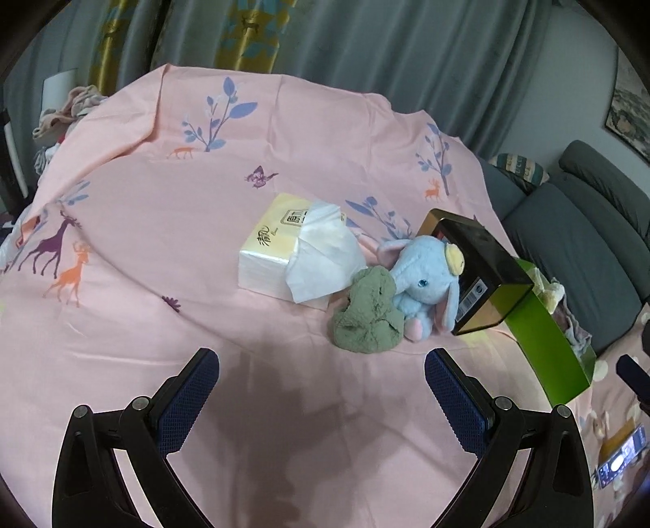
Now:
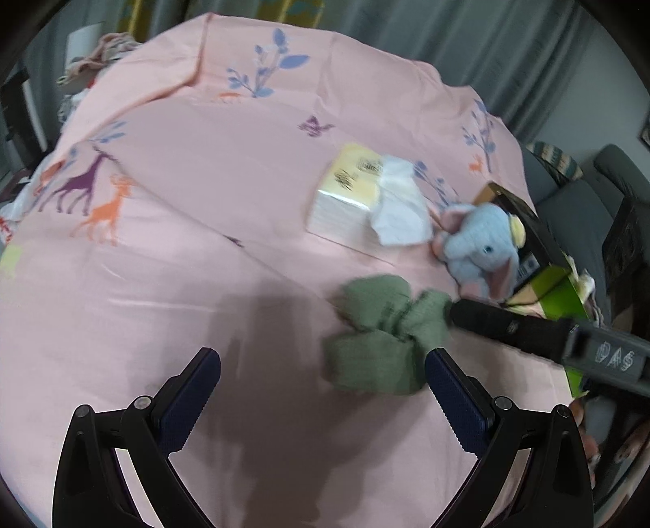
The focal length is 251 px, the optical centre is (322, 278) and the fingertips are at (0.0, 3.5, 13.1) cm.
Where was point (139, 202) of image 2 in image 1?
[95, 268]
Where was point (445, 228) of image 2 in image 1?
[384, 265]
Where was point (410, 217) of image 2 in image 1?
[327, 267]
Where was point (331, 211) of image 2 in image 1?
[254, 268]
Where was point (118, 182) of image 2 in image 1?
[79, 249]
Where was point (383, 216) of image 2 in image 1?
[296, 271]
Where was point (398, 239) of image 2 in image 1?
[312, 293]
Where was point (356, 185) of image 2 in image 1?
[275, 240]
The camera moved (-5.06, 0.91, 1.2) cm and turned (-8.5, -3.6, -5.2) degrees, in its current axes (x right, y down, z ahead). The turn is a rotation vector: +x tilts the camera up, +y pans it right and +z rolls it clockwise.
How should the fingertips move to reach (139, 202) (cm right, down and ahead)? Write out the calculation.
Same point in image 1: (95, 268)
Lens distortion: too large to triangulate
Depth ≈ 15.9 cm
Right of the camera ≈ -15.0 cm
Down from the camera ≈ -6.2 cm
Offset = (right, down, depth) - fingertips = (-15.0, -6.2, 15.9) - (0.0, 3.5, 13.1) = (-15.0, -9.7, 2.8) cm
Between the fingers? no
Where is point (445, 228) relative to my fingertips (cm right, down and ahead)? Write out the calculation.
Same point in image 1: (384, 265)
Lens distortion: too large to triangulate
Depth ≈ 25.0 cm
Right of the camera ≈ 13.6 cm
Down from the camera ≈ -5.5 cm
Offset = (right, down, depth) - fingertips = (13.6, -5.5, 25.0) - (0.0, 3.5, 13.1) = (13.6, -9.0, 11.9) cm
Between the fingers? no
